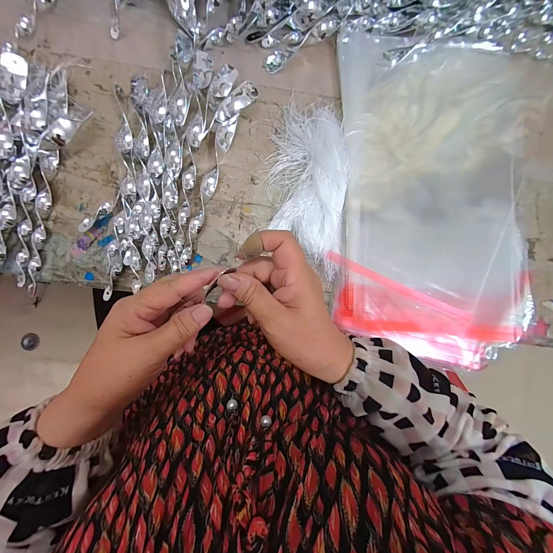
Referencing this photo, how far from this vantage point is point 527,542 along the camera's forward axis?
0.160 m

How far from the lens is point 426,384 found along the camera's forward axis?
0.232 meters

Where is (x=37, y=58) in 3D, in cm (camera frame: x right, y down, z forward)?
(-32.3, -29.5, 34.6)

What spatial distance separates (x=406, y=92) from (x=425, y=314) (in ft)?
1.133

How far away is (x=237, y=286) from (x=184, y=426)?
0.411 feet

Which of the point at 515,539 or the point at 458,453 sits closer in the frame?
the point at 515,539

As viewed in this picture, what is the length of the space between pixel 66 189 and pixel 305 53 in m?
0.393

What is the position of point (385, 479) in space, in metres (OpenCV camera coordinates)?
(0.076, 0.143, 0.179)

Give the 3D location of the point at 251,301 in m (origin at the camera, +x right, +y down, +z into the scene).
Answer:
(-0.019, 0.019, 0.200)

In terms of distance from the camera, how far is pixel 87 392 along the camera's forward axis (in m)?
0.174

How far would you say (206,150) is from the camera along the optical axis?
14.09 inches

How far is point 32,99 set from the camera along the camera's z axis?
312 mm

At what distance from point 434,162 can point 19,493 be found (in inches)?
21.70

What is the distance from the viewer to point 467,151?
0.373 meters

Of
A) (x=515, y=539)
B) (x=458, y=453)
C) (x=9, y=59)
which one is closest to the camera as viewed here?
(x=515, y=539)

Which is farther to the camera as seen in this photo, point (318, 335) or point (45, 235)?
point (45, 235)

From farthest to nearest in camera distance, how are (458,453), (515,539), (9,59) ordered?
(9,59) → (458,453) → (515,539)

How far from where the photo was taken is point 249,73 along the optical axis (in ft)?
1.222

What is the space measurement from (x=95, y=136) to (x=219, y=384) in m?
0.368

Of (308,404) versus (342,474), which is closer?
(342,474)

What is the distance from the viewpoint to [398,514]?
0.527 ft

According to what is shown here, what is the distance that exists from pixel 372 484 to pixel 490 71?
1.877 feet

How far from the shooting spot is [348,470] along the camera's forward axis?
17.6 centimetres
